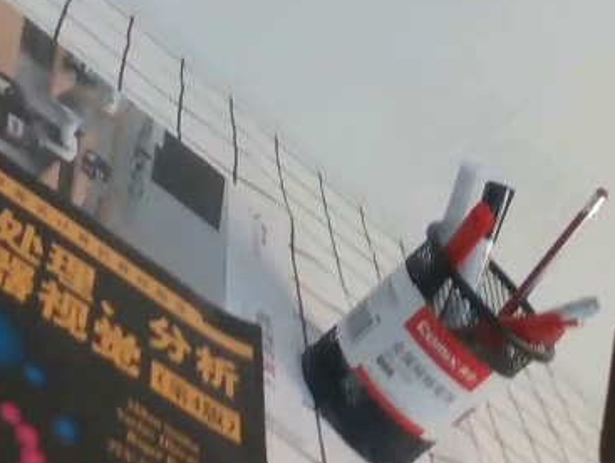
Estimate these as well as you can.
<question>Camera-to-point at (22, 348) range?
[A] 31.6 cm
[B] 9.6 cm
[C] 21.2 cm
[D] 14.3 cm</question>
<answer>A</answer>
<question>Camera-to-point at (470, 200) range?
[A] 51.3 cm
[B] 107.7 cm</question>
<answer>A</answer>
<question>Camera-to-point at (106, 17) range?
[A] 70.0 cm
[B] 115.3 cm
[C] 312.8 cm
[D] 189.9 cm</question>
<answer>A</answer>
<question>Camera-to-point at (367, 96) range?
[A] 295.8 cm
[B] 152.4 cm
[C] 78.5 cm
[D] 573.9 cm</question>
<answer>C</answer>
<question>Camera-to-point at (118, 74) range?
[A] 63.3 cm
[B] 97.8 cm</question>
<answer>A</answer>
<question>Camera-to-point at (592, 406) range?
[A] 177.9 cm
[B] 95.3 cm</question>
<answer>B</answer>
